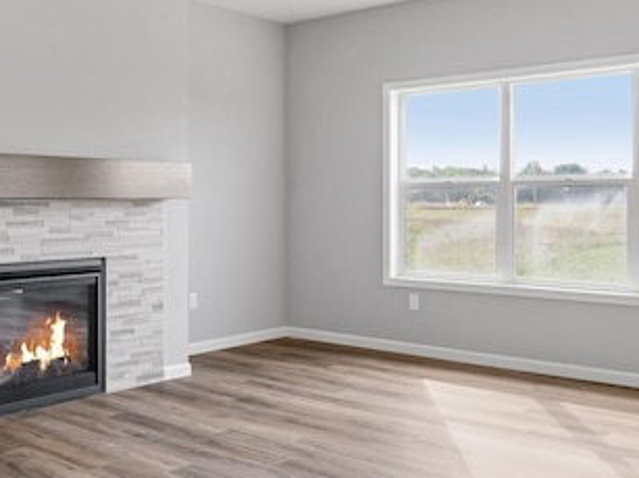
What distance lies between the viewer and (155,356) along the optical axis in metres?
5.02

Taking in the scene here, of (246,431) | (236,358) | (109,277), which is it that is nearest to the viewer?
(246,431)

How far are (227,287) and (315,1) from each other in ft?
7.50

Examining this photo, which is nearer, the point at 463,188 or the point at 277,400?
the point at 277,400

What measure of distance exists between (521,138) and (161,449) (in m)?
3.37

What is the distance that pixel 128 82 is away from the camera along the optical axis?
15.8 ft

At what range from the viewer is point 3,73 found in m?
4.12

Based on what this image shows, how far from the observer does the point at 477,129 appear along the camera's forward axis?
587cm

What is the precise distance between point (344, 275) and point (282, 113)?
1463 mm

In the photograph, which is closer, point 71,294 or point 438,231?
point 71,294

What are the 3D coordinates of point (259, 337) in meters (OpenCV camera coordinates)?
(-0.50, 0.80, 6.51)

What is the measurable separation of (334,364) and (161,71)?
2336 mm

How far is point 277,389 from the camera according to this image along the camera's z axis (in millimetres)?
4874

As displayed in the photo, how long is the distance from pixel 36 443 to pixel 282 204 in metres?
3.42

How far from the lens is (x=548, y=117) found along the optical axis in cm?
553

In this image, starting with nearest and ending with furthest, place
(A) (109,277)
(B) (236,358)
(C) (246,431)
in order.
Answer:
(C) (246,431), (A) (109,277), (B) (236,358)

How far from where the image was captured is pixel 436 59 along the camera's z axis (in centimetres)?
588

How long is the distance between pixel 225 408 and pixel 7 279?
137 cm

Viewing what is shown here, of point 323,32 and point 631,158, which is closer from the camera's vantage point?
point 631,158

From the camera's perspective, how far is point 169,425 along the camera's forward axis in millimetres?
4073

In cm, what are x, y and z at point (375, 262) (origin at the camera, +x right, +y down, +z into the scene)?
(43, 18, 627)

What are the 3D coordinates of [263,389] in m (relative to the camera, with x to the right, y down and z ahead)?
(-0.35, 0.91, 4.86)

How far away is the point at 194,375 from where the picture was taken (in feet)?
17.2
